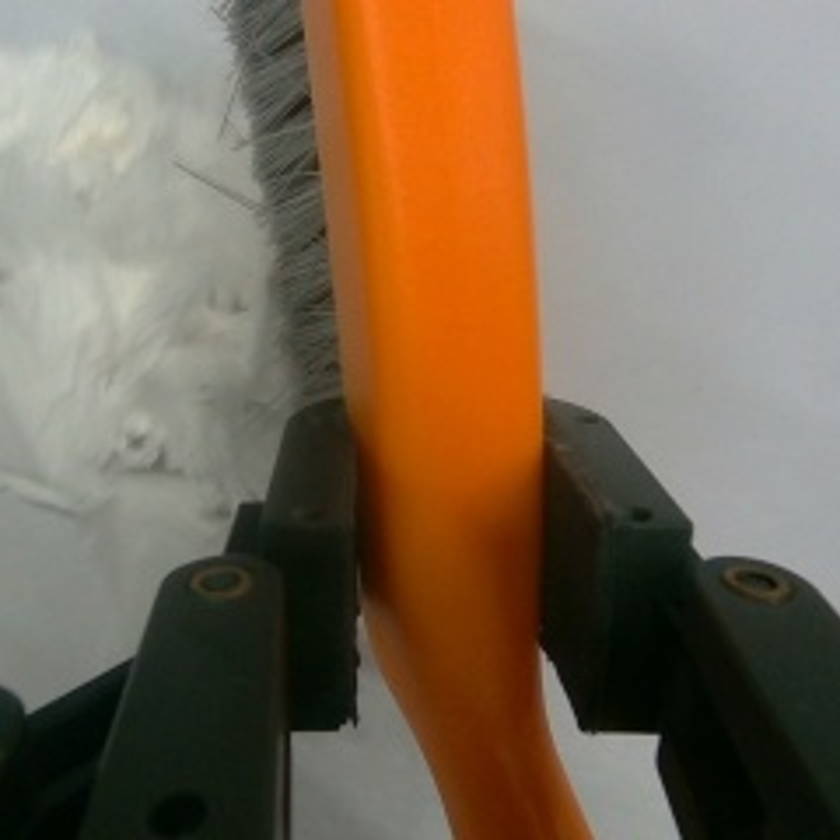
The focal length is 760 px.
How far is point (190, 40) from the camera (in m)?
0.195
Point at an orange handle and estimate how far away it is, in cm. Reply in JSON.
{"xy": [414, 61], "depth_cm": 8.0}
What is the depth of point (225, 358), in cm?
17.7
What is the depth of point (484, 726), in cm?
9.2
